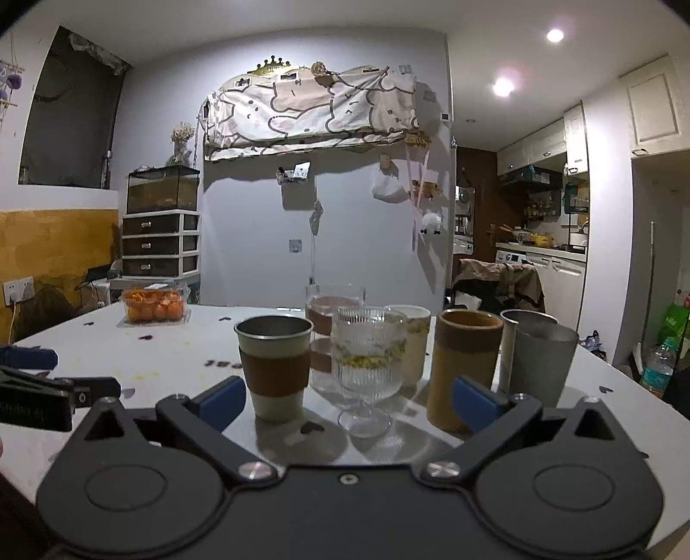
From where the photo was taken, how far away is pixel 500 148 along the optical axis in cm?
300.0

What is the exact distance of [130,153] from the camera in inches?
51.39

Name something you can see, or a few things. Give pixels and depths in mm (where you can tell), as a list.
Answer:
- stemmed glass [369, 370]
- ochre tumbler [465, 366]: 295 mm
- sleeved cup [276, 366]: 305 mm
- white mug [412, 340]
- clear glass [334, 309]

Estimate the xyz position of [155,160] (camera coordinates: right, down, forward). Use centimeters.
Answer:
(-101.4, -71.7, 131.3)

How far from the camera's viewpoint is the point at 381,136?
123.7 cm

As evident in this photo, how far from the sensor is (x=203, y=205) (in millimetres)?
1362

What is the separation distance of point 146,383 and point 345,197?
113.9 centimetres

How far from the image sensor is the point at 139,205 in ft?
3.886

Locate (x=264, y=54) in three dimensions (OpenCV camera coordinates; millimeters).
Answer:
(-430, -1206, 1195)

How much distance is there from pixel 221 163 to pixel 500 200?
10.237 ft

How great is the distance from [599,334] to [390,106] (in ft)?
5.625

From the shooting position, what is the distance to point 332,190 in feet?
4.357

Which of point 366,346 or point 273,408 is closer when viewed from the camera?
point 366,346

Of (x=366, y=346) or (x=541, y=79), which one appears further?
(x=541, y=79)

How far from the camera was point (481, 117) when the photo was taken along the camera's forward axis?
226.2 centimetres

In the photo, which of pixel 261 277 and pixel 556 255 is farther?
pixel 556 255

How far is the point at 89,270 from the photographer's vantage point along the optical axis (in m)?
1.175

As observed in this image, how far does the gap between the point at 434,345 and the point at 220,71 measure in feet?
5.488
